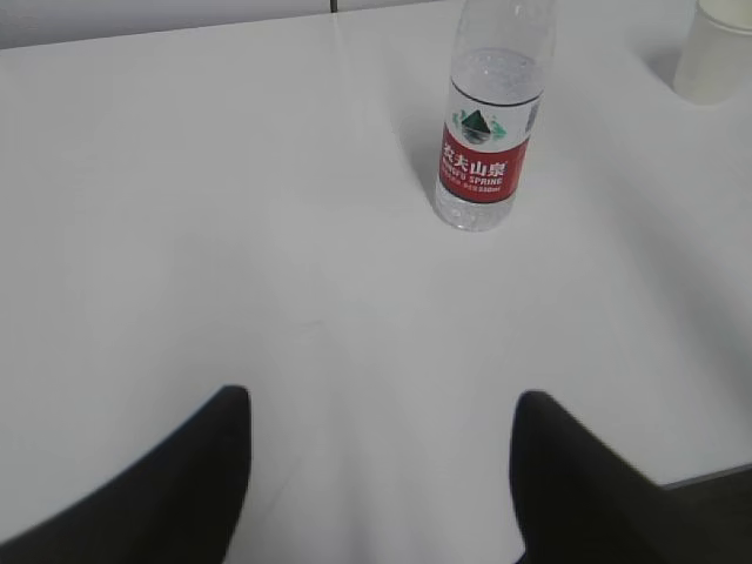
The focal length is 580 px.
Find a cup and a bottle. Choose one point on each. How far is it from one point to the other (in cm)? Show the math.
Cup: at (713, 67), depth ≈ 52.4 cm
Bottle: at (502, 55), depth ≈ 33.5 cm
Offset in the image plane ≈ 23.7 cm
Depth offset = 52.4 − 33.5 = 18.9 cm
Straight-line distance = √(offset in the image plane² + depth offset²) = √(23.7² + 18.9²) = 30.3 cm
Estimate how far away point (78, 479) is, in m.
0.331
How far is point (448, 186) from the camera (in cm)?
42.4
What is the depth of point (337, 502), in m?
0.323
